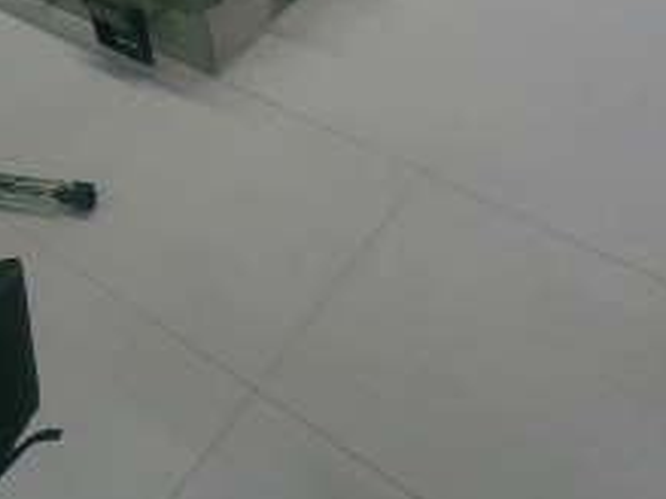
| depth reading for the small vial at column 22, row 190 | 224 mm |
| closer: the spot at pixel column 494, row 181 or the spot at pixel column 661, row 366 | the spot at pixel column 661, row 366 |
| the spot at pixel column 652, row 330 z-depth | 193 mm |
| nearest to cam (the spot at pixel column 111, row 80|the spot at pixel column 655, row 171) | the spot at pixel column 655, row 171 |
| the spot at pixel column 585, row 244 depth from viewpoint | 209 mm |
| d(the spot at pixel column 652, row 330, the small vial at column 22, row 190) | 206 mm |
| the spot at pixel column 107, row 153 depth (from camera) | 237 mm |
